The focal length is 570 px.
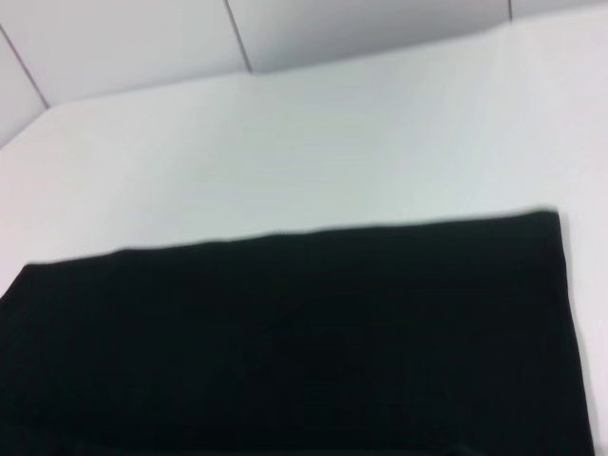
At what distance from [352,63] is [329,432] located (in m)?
0.574

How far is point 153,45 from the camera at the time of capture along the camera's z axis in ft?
2.970

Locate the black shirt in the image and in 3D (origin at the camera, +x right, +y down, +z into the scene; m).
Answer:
(304, 342), at (-0.004, 0.085, 0.431)

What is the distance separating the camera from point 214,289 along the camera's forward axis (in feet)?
1.676

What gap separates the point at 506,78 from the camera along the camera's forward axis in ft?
2.136

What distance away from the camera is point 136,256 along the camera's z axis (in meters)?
0.590

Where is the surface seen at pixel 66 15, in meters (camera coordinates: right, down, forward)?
(-0.383, -0.337, 0.913)

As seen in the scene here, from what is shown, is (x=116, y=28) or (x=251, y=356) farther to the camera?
(x=116, y=28)

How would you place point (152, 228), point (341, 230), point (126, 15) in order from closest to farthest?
point (341, 230), point (152, 228), point (126, 15)

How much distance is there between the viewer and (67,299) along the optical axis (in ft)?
1.847

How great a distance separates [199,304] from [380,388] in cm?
19.0

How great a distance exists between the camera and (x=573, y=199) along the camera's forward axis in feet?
1.540

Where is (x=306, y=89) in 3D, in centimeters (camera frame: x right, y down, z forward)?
(-0.5, -19.2, 78.8)

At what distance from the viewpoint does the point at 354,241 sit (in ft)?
1.653

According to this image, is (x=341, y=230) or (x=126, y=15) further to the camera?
(x=126, y=15)

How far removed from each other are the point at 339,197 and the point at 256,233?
0.090m

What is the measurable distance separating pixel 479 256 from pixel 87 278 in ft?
1.244

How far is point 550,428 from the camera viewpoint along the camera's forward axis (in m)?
0.325
